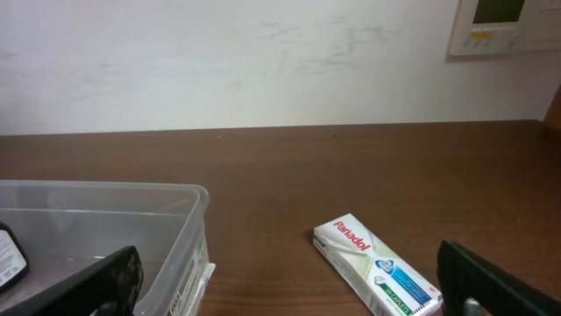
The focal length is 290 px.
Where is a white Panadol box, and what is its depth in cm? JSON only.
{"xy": [394, 290], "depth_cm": 23.7}
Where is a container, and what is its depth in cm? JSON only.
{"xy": [74, 220], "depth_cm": 29.0}
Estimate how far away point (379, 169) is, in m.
0.461
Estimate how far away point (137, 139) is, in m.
0.601
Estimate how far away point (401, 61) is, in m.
0.558
